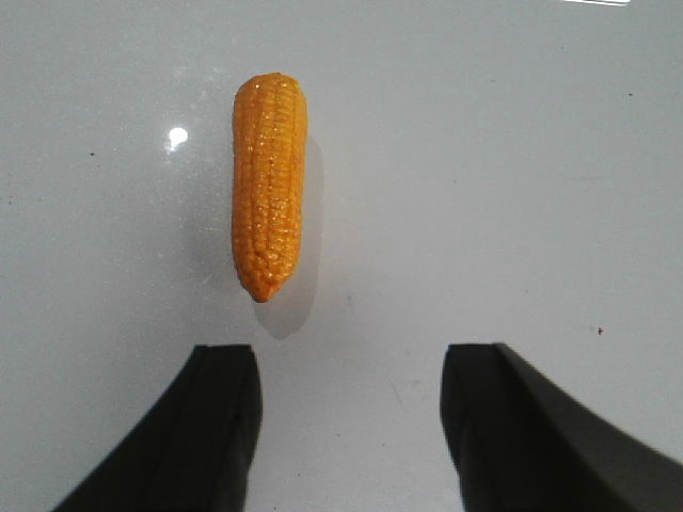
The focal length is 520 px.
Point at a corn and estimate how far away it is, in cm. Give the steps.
Location: (269, 117)
Edges: (268, 299), (270, 74)
Size in pixels = sqrt((270 - 268)^2 + (299 - 74)^2) = 225 px
Real size: about 13.2 cm
Depth = focal length * real size / size in pixels = 520 * 13.2 / 225 = 30.5 cm
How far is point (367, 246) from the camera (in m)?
0.33
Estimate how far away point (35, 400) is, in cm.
28.4
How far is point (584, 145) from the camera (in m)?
0.36
